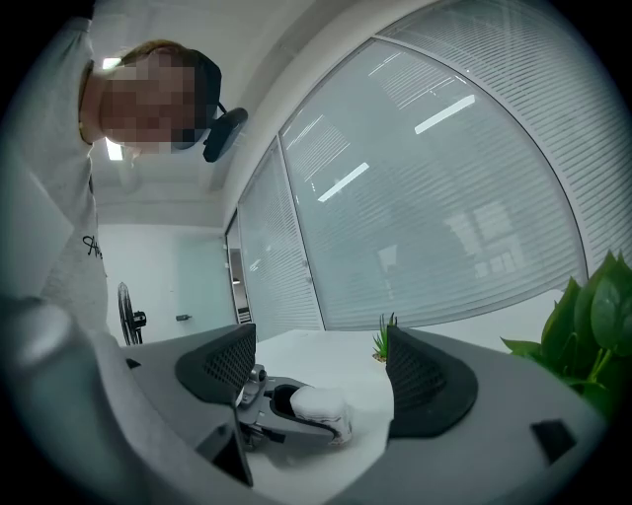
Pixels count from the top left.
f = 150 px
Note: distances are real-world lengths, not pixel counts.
Distance (the point at (373,343), the point at (367,137)) = 817 millimetres
the point at (353,136) vs the point at (411,208) depth delta = 143 millimetres
far object the point at (278,165) vs the point at (366,121) = the point at (278,165)
distance camera to the point at (364,321) = 589 millimetres
depth of the point at (367,137) = 547 millimetres
